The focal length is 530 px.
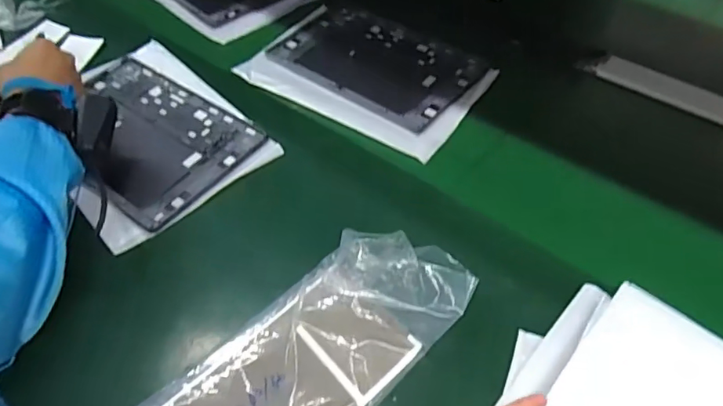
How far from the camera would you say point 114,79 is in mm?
674

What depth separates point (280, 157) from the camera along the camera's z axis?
23.15 inches

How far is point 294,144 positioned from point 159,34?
0.988ft

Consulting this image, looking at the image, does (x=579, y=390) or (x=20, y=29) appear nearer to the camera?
(x=579, y=390)

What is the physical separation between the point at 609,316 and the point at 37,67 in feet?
1.93

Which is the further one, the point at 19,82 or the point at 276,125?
the point at 276,125

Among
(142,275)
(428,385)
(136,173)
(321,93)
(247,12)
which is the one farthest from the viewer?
(247,12)

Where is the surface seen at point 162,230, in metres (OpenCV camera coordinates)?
(-0.195, 0.026, 0.529)

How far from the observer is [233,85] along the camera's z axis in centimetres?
66.8

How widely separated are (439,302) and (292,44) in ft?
1.46

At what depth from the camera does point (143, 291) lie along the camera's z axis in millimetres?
517

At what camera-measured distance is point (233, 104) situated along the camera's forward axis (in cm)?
64.3

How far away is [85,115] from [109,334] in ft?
0.71

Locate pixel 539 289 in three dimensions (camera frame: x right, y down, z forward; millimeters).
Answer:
(157, 76, 467)

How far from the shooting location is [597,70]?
68.7 cm

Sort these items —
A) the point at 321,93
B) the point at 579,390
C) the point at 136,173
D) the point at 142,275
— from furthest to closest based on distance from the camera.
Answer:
the point at 321,93 > the point at 136,173 > the point at 142,275 > the point at 579,390

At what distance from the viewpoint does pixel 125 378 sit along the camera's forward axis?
50.6 centimetres

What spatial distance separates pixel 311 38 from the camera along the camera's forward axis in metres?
0.74

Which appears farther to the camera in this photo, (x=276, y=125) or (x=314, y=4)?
(x=314, y=4)

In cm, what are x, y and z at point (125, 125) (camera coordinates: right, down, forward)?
(-27.5, -9.1, 62.8)

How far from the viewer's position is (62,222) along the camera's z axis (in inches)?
18.15

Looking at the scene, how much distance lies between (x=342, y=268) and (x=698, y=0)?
0.91 m

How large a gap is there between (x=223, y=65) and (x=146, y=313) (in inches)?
13.22
